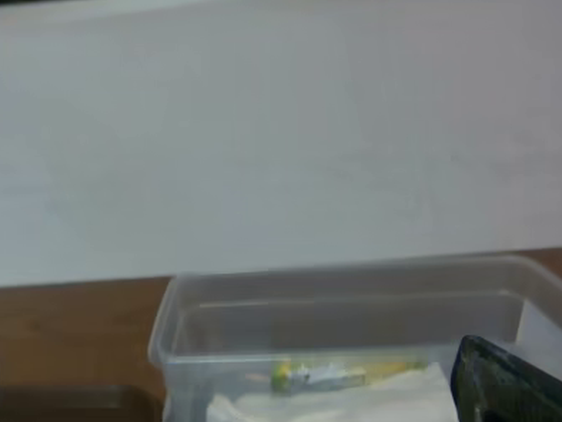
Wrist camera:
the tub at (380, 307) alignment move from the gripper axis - Right 146 mm; down 189 mm.
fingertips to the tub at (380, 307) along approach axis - 275 mm.
